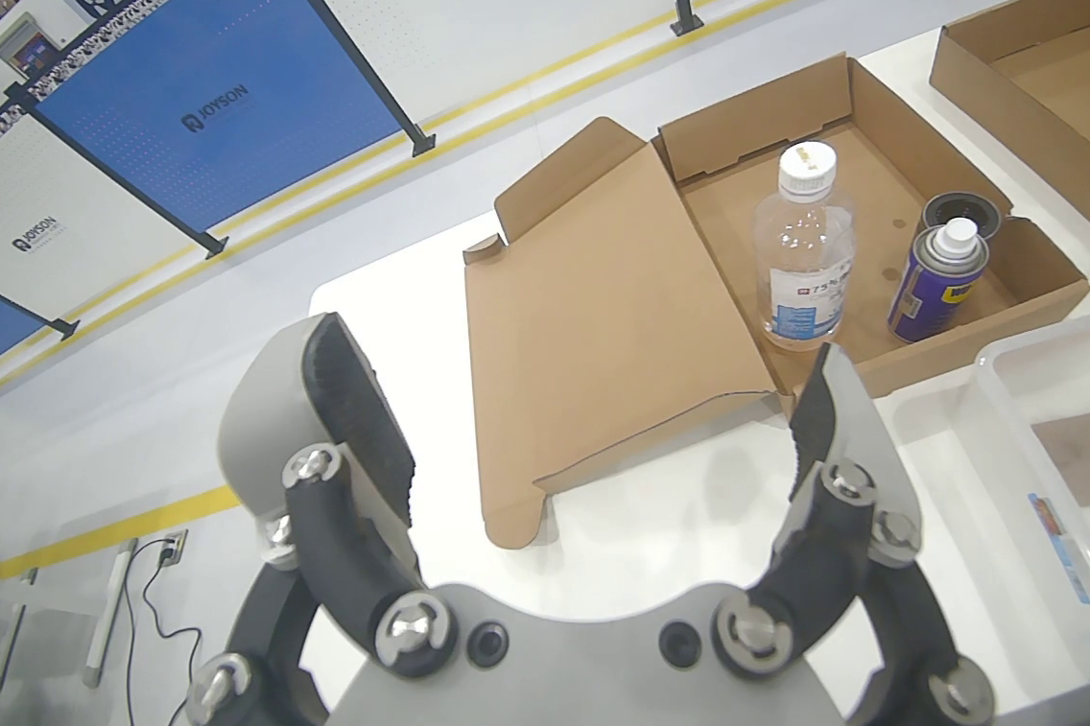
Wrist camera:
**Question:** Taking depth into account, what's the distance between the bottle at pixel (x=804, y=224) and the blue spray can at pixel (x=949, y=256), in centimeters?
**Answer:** My estimate is 10 cm.

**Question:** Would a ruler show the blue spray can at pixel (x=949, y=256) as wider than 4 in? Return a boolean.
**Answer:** false

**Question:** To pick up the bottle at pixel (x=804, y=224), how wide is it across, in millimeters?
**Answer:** Just about 60 mm.

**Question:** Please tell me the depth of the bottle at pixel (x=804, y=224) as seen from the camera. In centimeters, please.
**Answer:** Roughly 28 cm from the viewpoint.

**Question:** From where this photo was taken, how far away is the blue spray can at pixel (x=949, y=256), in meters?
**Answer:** Somewhere near 0.28 m.

